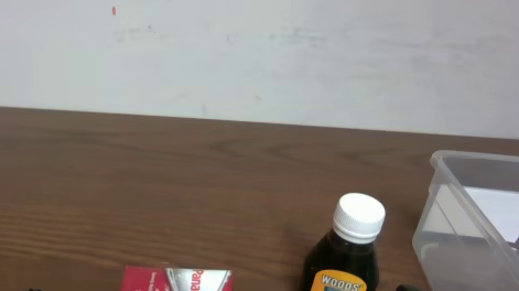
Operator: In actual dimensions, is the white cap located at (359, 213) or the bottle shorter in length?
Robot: The white cap
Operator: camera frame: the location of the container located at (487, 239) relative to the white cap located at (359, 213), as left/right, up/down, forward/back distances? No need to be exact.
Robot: Right: 9 centimetres; down: 2 centimetres; forward: 1 centimetre
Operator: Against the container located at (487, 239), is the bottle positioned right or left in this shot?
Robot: Left
